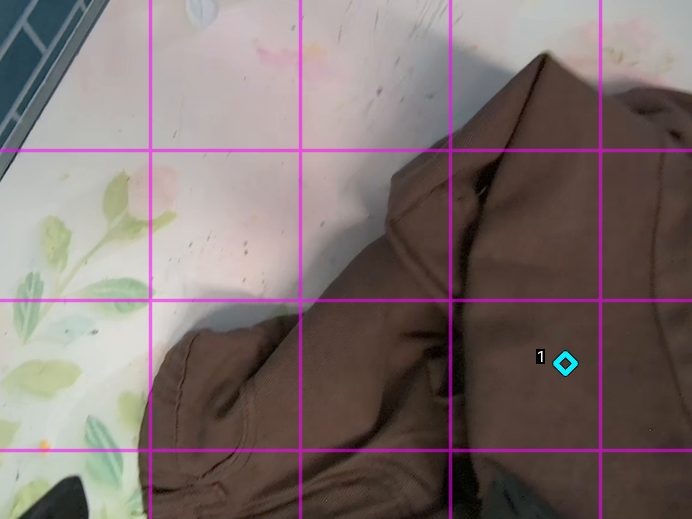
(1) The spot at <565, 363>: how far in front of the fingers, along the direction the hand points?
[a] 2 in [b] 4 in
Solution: b
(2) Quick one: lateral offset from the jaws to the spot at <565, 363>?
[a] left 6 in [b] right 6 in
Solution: b
